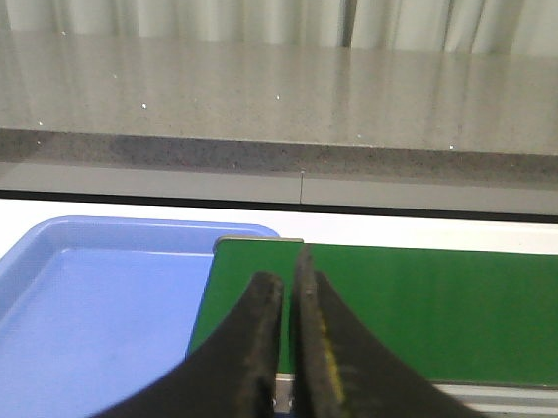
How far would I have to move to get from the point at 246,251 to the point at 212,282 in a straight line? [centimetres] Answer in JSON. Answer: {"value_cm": 4.8}
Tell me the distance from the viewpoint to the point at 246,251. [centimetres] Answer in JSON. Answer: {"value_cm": 42.1}
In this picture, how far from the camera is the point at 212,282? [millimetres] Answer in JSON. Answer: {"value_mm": 386}
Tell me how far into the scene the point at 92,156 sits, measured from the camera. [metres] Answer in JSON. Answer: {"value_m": 0.603}
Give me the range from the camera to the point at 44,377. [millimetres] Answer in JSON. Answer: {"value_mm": 383}
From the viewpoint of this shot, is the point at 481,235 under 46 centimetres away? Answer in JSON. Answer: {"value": false}
